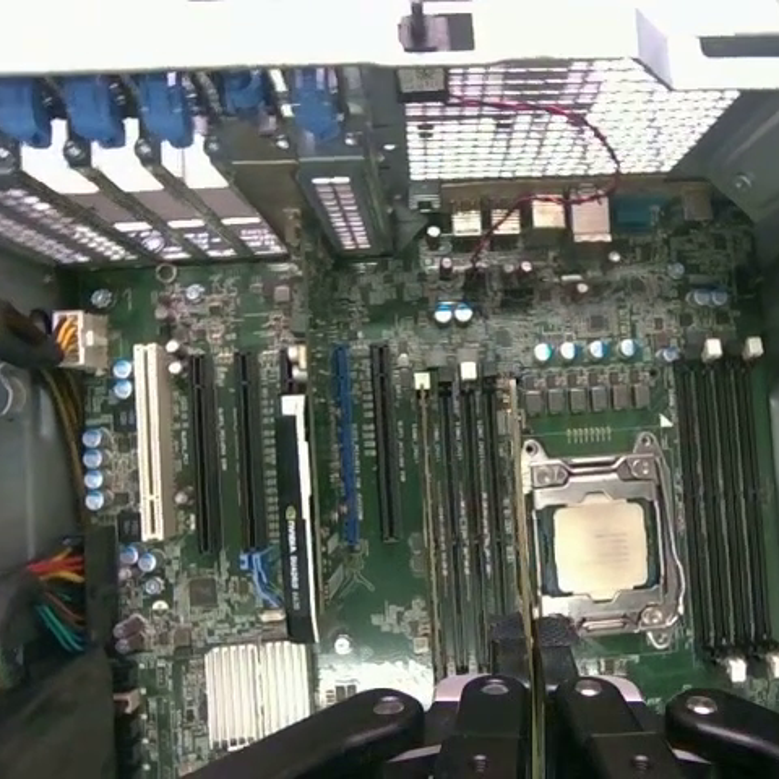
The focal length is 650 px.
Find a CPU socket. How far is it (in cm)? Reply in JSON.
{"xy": [611, 572], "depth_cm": 29.7}
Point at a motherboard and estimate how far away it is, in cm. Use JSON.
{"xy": [365, 469], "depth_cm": 29.8}
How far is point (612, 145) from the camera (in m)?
0.246
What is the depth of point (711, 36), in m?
0.180
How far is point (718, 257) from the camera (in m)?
0.317
